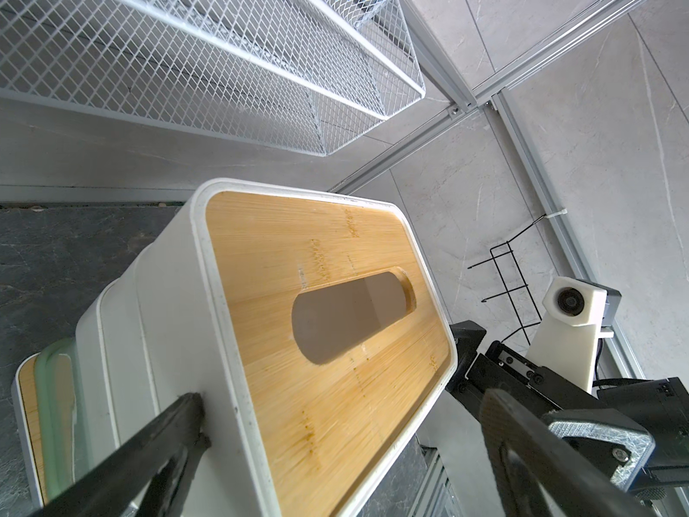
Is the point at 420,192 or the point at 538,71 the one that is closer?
the point at 538,71

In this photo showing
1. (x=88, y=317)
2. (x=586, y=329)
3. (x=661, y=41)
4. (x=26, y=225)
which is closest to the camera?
(x=88, y=317)

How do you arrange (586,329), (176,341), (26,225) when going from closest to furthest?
(176,341)
(586,329)
(26,225)

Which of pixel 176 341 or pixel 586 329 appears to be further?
pixel 586 329

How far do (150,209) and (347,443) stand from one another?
0.47 m

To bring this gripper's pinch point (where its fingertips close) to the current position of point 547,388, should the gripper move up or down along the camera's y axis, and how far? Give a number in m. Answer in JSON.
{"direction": "down", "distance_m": 0.044}

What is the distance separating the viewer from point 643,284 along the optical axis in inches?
20.86

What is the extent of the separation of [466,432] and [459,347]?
0.62 metres

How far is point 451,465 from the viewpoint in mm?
800

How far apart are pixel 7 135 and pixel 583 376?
0.57 meters

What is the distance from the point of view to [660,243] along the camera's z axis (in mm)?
508

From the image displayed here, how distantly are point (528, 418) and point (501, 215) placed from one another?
0.65 m

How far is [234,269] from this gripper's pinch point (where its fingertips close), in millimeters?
59

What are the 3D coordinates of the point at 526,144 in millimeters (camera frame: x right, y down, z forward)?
(369, -216, 576)

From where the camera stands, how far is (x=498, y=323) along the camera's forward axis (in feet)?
2.22

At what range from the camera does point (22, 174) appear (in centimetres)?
34.0

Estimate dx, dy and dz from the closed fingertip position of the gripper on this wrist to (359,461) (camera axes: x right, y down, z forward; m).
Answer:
(0.006, 0.026, 0.018)

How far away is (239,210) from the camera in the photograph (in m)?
0.11

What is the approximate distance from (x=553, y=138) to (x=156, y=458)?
0.73 m

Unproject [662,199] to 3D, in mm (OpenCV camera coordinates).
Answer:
(554, -97, 497)

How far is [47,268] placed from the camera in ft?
1.12

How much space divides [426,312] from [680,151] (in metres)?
0.61

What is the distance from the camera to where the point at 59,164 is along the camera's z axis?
1.154 feet

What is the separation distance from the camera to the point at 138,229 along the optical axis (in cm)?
42.8

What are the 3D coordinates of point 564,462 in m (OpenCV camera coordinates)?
(0.049, 0.043, 0.066)

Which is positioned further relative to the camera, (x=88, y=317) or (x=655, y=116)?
(x=655, y=116)

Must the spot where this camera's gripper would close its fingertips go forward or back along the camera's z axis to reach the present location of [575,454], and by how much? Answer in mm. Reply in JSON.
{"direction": "back", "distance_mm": 29}
